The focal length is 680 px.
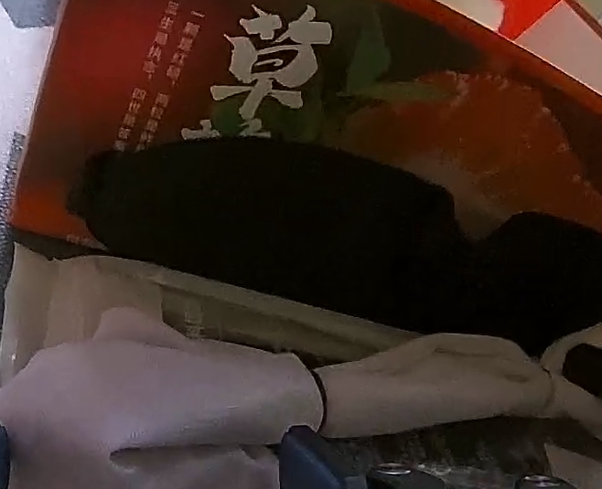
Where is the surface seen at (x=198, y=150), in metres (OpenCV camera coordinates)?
(-0.032, -0.030, 0.212)

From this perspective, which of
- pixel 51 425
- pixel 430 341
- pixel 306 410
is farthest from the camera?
pixel 430 341

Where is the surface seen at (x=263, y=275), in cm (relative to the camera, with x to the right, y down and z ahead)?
(-1.3, 1.1, 24.4)

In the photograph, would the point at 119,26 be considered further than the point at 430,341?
No

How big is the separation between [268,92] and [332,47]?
0.024 metres

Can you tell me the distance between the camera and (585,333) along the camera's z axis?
0.911 feet

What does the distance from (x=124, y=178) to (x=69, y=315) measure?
0.048 m

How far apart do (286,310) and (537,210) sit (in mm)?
103

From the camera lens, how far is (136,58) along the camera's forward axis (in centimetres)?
18.9

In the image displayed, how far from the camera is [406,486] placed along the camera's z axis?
0.098 meters

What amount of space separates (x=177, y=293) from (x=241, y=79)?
0.256ft

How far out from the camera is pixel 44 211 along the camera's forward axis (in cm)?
22.3

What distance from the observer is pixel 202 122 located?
207mm

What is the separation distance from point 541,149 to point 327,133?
0.078m

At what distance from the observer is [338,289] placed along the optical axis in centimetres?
25.1

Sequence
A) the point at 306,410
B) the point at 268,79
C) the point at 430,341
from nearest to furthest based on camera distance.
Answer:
the point at 306,410
the point at 268,79
the point at 430,341

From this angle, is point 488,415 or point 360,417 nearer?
point 360,417

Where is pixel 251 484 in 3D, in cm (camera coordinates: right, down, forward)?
(-1.1, 6.2, 16.9)

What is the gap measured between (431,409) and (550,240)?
79 mm

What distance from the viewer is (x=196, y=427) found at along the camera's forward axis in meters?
0.155

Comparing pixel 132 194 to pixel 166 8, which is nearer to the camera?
pixel 166 8

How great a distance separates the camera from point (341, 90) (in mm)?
206

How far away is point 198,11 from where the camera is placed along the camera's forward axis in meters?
0.181
